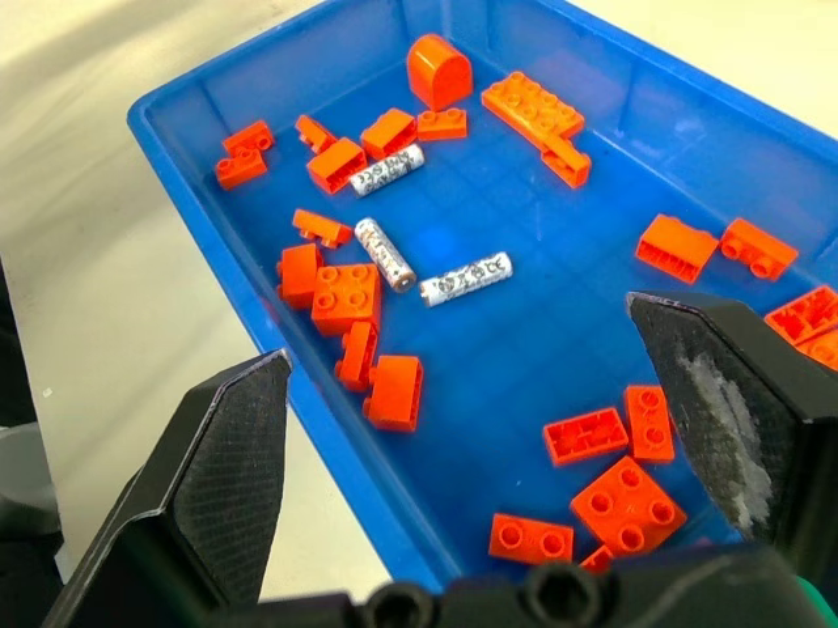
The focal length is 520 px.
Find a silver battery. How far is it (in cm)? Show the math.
Location: (481, 274)
Edges: (422, 295), (509, 263)
Size in pixels = sqrt((509 - 422)**2 + (295 - 263)**2) = 93 px
Real size ~ 4.6 cm
Distance from the camera = focal length * real size / size in pixels = 520 * 4.6 / 93 = 25.7 cm
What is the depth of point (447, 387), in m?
0.23
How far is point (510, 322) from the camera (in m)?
0.24
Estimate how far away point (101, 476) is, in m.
0.25
